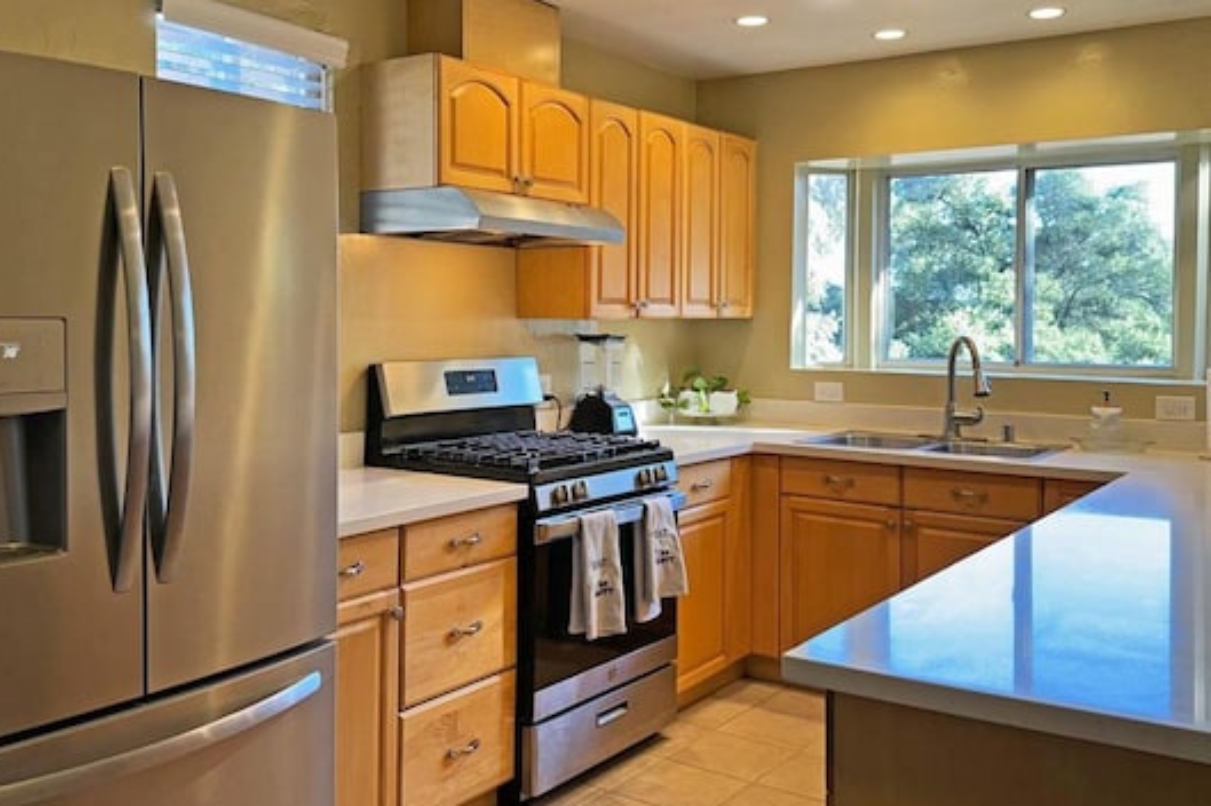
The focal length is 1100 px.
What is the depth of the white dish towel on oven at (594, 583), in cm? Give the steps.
Endpoints: (594, 511), (598, 639)
Real size ≈ 36.1 cm
Apparent size = sqrt((598 - 594)^2 + (639 - 511)^2) = 128 px
Depth = focal length * real size / apparent size = 1100 * 36.1 / 128 = 310.2 cm
